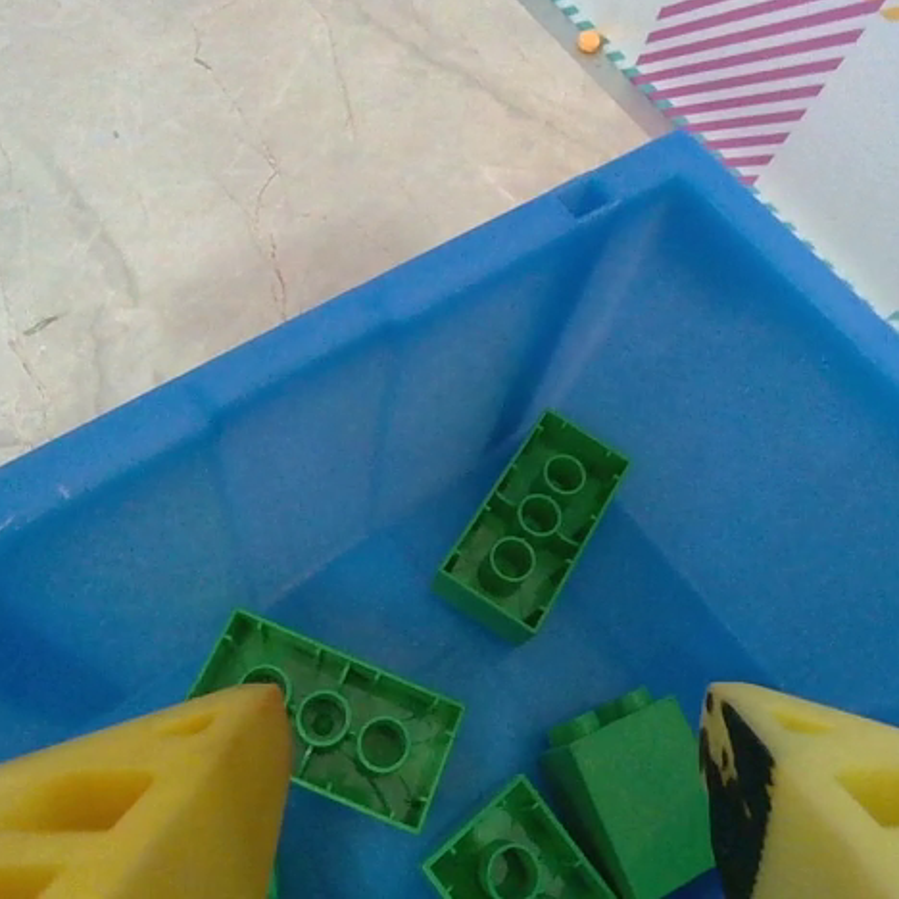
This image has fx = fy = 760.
Q: Please give the three-axis offset from the jaws to the green brick near (x=511, y=851).
(a) 0.005 metres to the right / 0.094 metres up / 0.049 metres forward
(b) 0.005 metres to the right / 0.094 metres down / 0.049 metres forward
A: (b) 0.005 metres to the right / 0.094 metres down / 0.049 metres forward
Q: The green lego near (x=502, y=577) — how far ahead of the fingertips along the approach axis?
(a) 0.052 metres
(b) 0.027 metres
(c) 0.101 metres
A: (c) 0.101 metres
Q: On which side, left or right, of the fingers is the blue bin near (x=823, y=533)?
(a) right
(b) left
A: (a) right
Q: Along the approach axis only, how far from the fingertips to the blue bin?
(a) 0.088 metres
(b) 0.309 metres
(c) 0.165 metres
(d) 0.579 metres
A: (a) 0.088 metres
